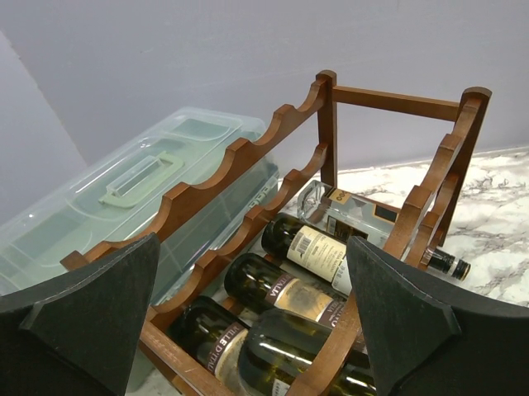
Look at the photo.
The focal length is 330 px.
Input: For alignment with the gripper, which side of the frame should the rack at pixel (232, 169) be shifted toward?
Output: Right.
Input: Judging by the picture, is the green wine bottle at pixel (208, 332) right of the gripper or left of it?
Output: Left.
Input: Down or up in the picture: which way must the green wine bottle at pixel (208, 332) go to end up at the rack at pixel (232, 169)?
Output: Up.
